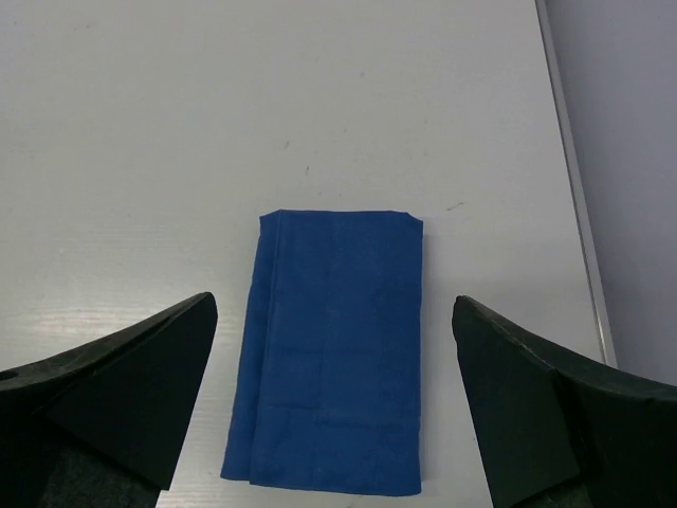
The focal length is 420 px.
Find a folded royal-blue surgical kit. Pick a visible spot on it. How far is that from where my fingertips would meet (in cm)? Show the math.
Where the fingertips would meet: at (331, 303), depth: about 14.9 cm
Folded royal-blue surgical kit: at (333, 350), depth: about 31.1 cm
Forward = object depth - fingertip depth = 31.1 - 14.9 = 16.2 cm
Right of the fingertips: about -0.4 cm
Down from the fingertips: about 5.5 cm
Total distance = sqrt(forward^2 + right^2 + down^2) = sqrt(16.2^2 + (-0.4)^2 + 5.5^2) = 17.1 cm
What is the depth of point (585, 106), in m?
0.460
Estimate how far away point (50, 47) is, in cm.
44.4
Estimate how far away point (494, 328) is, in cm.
10.8
